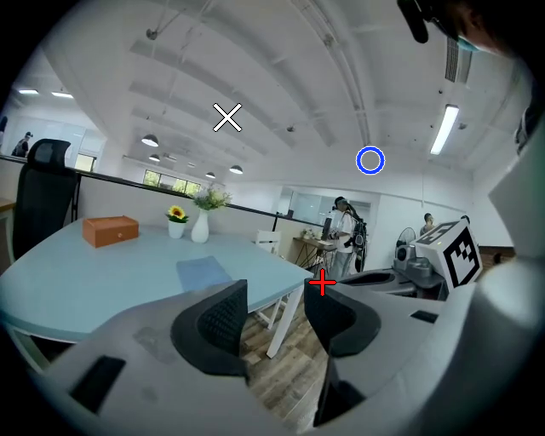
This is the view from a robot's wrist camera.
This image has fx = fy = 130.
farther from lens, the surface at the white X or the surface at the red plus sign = The surface at the white X.
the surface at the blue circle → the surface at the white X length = 436 cm.
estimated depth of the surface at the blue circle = 286 cm.
